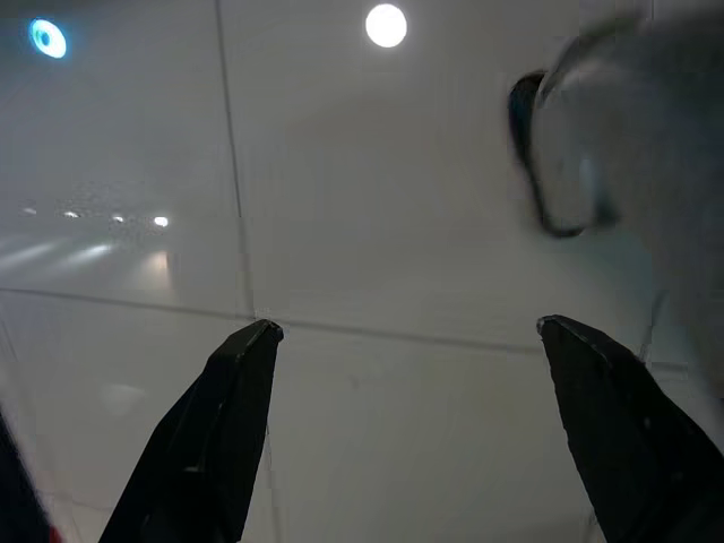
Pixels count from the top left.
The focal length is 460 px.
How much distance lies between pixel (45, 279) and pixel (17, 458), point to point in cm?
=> 44cm
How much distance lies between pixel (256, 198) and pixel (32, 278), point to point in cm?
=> 50cm
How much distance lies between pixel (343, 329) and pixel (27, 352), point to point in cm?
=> 65cm
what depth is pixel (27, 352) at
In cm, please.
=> 88cm
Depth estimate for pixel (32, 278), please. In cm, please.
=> 84cm
